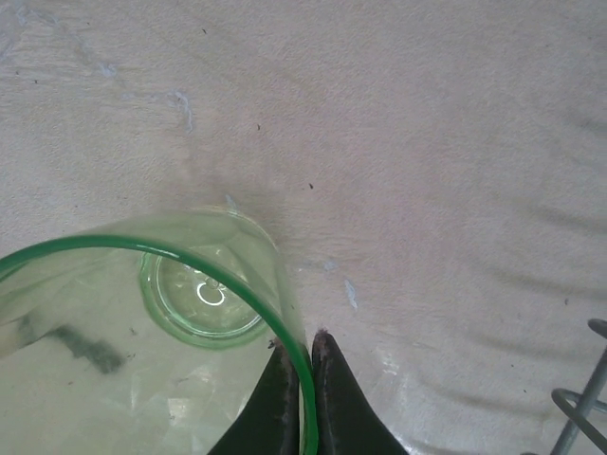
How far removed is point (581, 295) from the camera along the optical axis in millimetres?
164

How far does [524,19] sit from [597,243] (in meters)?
0.100

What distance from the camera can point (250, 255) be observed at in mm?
159

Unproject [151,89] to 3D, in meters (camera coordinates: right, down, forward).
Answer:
(-0.063, -0.057, 0.156)

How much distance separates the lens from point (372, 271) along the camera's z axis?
0.542ft

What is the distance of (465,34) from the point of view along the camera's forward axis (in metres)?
0.148

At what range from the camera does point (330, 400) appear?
62 mm

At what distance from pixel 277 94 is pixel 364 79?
0.120 feet

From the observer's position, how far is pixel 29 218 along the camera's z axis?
166 mm

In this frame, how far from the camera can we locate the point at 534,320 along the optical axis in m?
0.167

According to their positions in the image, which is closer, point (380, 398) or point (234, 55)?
point (234, 55)

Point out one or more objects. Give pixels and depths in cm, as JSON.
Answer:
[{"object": "green tumbler", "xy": [205, 294], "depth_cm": 15.3}]

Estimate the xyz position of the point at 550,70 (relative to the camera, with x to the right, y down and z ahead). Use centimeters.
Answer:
(10.3, -6.3, 15.0)

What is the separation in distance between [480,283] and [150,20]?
181 mm

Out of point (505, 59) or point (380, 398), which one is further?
point (380, 398)

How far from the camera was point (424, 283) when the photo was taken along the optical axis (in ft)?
0.543

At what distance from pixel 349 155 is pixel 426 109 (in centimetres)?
3.7

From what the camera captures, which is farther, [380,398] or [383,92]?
[380,398]
